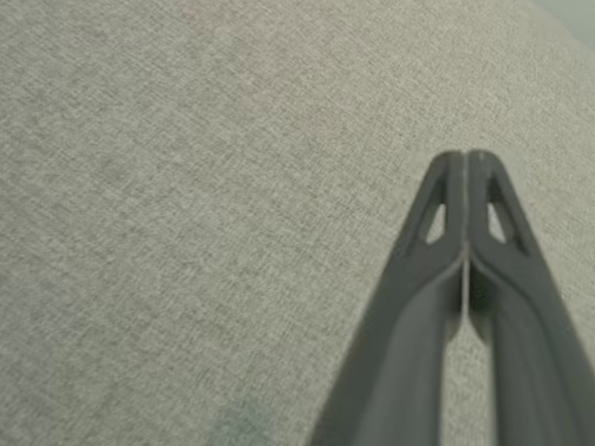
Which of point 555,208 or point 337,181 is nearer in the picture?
point 337,181

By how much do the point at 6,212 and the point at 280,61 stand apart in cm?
10.9

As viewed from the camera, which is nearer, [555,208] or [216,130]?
[216,130]

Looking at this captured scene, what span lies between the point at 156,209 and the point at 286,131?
0.056m

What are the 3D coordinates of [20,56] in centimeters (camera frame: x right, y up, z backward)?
(-8.3, 5.2, -19.4)

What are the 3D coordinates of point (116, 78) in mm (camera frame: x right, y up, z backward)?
(-58, 48, -203)

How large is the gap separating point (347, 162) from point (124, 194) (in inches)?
3.05

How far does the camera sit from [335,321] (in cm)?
18.9

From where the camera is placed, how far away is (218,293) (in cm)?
18.1

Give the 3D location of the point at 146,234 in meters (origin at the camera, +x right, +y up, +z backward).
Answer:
(-0.041, -0.002, -0.182)

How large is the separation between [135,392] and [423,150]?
0.454 ft

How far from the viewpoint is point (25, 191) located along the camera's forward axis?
17.6 cm

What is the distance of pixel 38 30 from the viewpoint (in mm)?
201

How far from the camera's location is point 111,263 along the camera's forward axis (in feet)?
0.574

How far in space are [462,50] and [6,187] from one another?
0.216 meters

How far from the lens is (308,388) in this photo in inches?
7.00

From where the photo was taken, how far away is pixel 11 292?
0.538ft

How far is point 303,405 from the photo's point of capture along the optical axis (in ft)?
0.575

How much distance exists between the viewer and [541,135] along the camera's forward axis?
0.921 feet

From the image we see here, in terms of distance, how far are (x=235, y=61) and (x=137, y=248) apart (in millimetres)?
83
